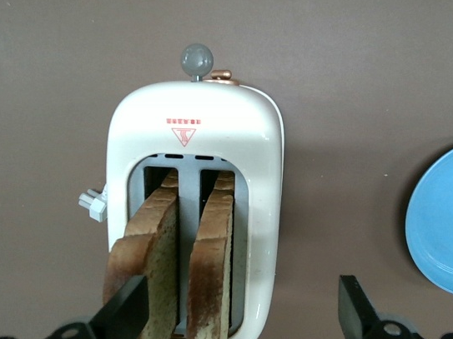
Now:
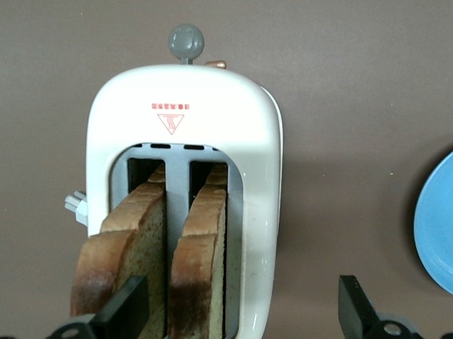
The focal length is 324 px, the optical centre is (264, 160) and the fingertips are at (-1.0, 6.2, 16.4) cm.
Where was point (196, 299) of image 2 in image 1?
[210, 295]
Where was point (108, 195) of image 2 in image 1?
[126, 199]
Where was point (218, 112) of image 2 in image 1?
[227, 126]
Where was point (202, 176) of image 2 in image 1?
[210, 182]
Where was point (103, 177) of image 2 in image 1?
[122, 184]
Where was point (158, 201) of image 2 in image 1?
[172, 206]
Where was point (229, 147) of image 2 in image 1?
[235, 158]
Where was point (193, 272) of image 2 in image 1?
[208, 272]
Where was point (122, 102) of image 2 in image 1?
[139, 116]
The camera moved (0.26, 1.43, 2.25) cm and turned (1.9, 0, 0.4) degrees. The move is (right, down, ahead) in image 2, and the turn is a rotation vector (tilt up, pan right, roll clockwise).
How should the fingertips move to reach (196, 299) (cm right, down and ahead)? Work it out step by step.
Same point in image 1: (210, 295)
Lens distortion: small
Without the rotation = (210, 295) rotated by (-1.9, 0, -0.4) degrees = (210, 308)
Disparity in x = 210 - 196 = 14 px
Pixels from centre = 210 - 264 = -54 px
Depth = (focal length * move right - pixels from centre * move ahead) / disparity = (324 * 0.26 - (-54) * 2.25) / 14 = (84.24 - (-121.5)) / 14 = 205.74 / 14 = 14.7 cm
Right of the camera = (x - centre x) * depth / focal length = (196 - 264) * 14.7 / 324 = -3.1 cm
Down from the camera = (y - centre y) * depth / focal length = (299 - 160) * 14.7 / 324 = 6.3 cm
Offset = (right, down, depth) - fingertips = (-3.1, 6.3, 14.7) - (-1.0, 6.2, 16.4) = (-2.1, 0.1, -1.7) cm
Would the fingertips close on that exact spot? maybe
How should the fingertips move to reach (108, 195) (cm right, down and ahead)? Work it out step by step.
Same point in image 1: (126, 199)
Lens distortion: small
Without the rotation = (126, 199) rotated by (-1.9, 0, -0.4) degrees = (126, 211)
Disparity in x = 126 - 108 = 18 px
Pixels from centre = 126 - 264 = -138 px
Depth = (focal length * move right - pixels from centre * move ahead) / disparity = (324 * 0.26 - (-138) * 2.25) / 18 = (84.24 - (-310.5)) / 18 = 394.74 / 18 = 21.9 cm
Right of the camera: about -10.7 cm
Down from the camera: about 2.4 cm
Offset = (right, down, depth) - fingertips = (-10.7, 2.4, 21.9) - (-1.0, 6.2, 16.4) = (-9.7, -3.8, 5.5) cm
Would the fingertips close on that exact spot? no
